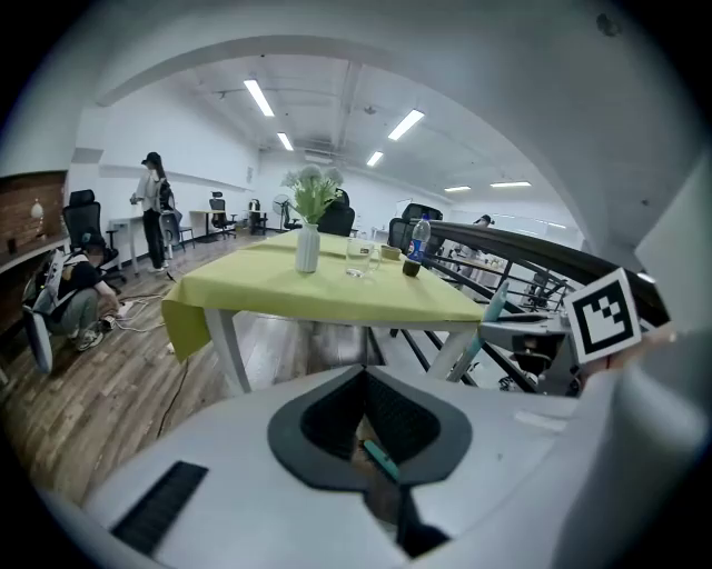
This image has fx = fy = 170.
(1) Need depth of the point at (495,171) from the camera. Reply in plain English.
Solution: 3.43 m, roughly.
(2) More than 9 m between the camera and the point at (270,219)?
Solution: No.
(3) Which has the larger depth value, the point at (387,143) or the point at (412,168)? Reply in plain English.
Solution: The point at (412,168) is the more distant one.
(4) How much distance separates the camera from the point at (383,195)? Reply in plain English.
Solution: Estimated at 5.65 m.
